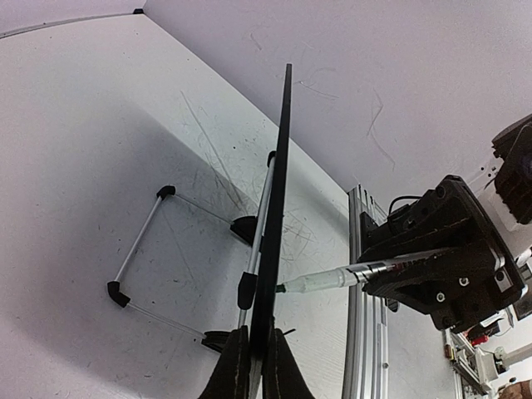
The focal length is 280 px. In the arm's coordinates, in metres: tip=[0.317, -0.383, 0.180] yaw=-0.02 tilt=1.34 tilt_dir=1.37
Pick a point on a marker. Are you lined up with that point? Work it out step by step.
Marker: at (359, 273)
Spot straight below the gripper: (130, 377)
Offset right in the picture ≈ 0.043 m
Offset up in the picture ≈ 0.033 m
Picture right, in the arm's axes = (cos(yaw), sin(yaw)) = (cos(-0.02), sin(-0.02)) = (1.000, -0.020)
Picture up, in the arm's axes = (-sin(yaw), cos(yaw)) = (0.020, 1.000)
Move = offset right × picture right + offset up × picture up = 0.043 × (1.000, -0.020) + 0.033 × (0.020, 1.000) = (0.044, 0.032) m
New position = tip + move = (0.317, -0.383) + (0.044, 0.032) = (0.361, -0.351) m
Distance to move = √(0.044² + 0.032²) = 0.054 m
Lined up (within 0.02 m)? 0.054 ≥ 0.02, so no
